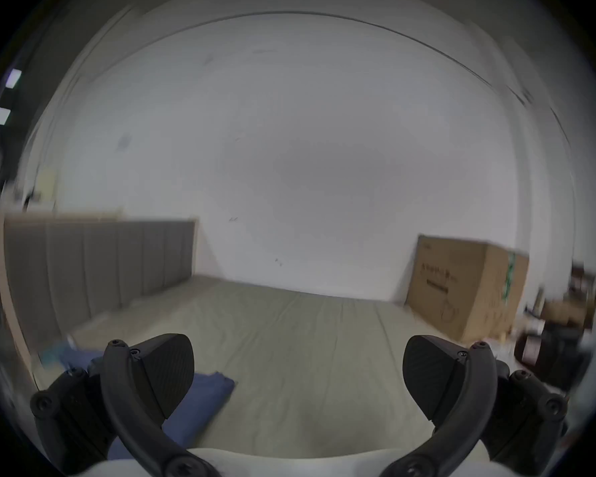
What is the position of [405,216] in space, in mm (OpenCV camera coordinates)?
(721, -154, 1137)

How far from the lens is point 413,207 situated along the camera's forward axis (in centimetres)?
113.1

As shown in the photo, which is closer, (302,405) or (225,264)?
(302,405)

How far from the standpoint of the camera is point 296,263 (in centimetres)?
116.9

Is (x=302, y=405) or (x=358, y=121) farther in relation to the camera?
(x=358, y=121)

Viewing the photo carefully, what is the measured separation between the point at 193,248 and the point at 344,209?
100.8 cm

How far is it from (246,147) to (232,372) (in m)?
1.232

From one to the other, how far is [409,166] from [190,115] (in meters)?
1.686

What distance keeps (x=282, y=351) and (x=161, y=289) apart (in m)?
0.695

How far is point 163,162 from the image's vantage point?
116.8 centimetres

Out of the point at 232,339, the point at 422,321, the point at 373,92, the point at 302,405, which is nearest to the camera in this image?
the point at 302,405

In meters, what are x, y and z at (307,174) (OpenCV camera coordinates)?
(0.060, -0.399, 1.147)

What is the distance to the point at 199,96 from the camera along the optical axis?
1138 mm

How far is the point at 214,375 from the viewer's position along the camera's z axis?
38.5cm

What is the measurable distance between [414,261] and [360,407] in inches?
42.93

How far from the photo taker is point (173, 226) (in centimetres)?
90.1

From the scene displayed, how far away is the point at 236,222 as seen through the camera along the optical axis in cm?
117.1

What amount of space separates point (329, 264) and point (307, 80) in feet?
4.446

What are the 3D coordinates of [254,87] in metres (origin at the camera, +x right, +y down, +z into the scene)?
(-0.327, -1.146, 1.125)

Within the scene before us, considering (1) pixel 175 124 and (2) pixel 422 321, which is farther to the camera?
(1) pixel 175 124

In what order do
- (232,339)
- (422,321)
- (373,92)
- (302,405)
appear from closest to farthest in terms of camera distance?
(302,405), (232,339), (422,321), (373,92)

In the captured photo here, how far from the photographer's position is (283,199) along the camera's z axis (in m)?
1.157

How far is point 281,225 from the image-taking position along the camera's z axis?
3.817 ft
